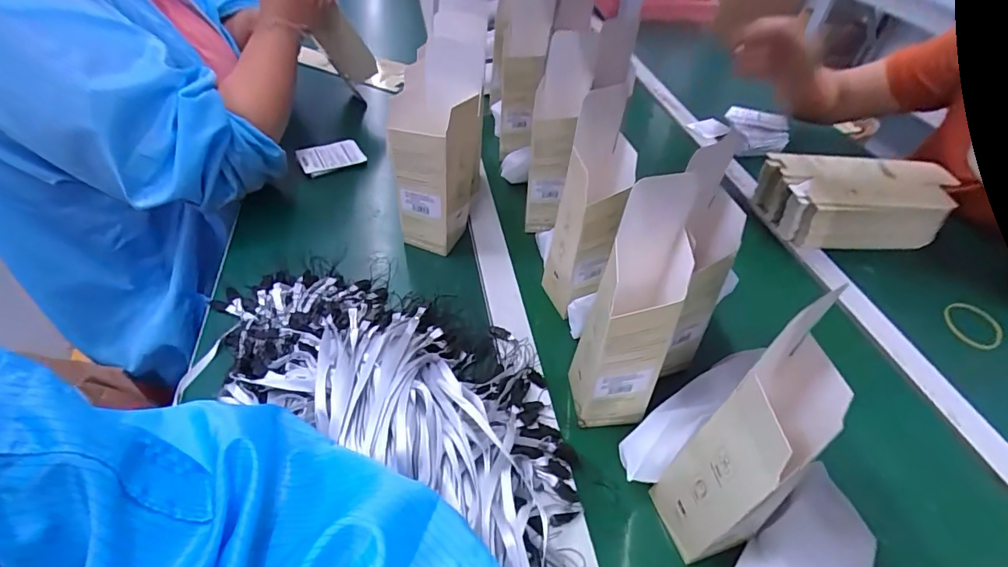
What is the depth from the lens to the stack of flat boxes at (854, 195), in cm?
72.3
